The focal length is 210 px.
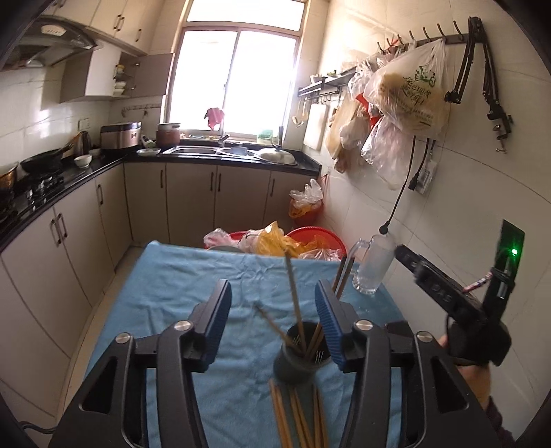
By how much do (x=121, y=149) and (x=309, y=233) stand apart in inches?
55.83

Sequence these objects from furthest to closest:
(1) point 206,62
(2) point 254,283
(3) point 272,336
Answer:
(1) point 206,62 → (2) point 254,283 → (3) point 272,336

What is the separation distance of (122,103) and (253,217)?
1737mm

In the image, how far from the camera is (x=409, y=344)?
6.7cm

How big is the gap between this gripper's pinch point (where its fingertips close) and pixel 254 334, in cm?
30.7

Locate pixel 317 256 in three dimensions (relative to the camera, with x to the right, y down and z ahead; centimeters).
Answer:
(19.8, 12.5, 95.9)

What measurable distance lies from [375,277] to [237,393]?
44.5 cm

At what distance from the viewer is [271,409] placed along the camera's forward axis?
0.251 meters

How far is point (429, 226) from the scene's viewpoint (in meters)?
0.533

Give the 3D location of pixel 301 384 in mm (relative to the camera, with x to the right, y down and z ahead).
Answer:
(48, 273, 299)

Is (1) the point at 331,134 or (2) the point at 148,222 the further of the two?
(2) the point at 148,222

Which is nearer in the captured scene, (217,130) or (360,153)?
(360,153)

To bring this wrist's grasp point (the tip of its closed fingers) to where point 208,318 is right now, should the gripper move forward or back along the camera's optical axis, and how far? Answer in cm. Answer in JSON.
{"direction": "back", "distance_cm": 4.4}

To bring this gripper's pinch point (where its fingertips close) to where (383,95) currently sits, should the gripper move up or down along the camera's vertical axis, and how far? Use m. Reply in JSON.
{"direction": "up", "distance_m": 0.424}

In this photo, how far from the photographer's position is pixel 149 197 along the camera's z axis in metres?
1.381

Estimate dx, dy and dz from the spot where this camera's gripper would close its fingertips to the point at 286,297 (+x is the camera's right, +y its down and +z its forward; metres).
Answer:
(0.030, 0.127, 0.360)

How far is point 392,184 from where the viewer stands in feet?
2.129

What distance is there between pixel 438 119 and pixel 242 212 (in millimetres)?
1352

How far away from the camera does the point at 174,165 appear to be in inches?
51.12

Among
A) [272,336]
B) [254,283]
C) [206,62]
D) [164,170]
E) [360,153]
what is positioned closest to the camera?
[272,336]

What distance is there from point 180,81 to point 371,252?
6.919 ft

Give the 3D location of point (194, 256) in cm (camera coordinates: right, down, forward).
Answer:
(-22.1, 7.5, 55.2)

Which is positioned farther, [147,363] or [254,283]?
[254,283]

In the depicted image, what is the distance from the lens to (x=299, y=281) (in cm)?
55.0

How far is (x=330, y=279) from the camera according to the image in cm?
57.8

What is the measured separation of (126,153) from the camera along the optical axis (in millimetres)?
1232

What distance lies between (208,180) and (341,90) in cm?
107.8
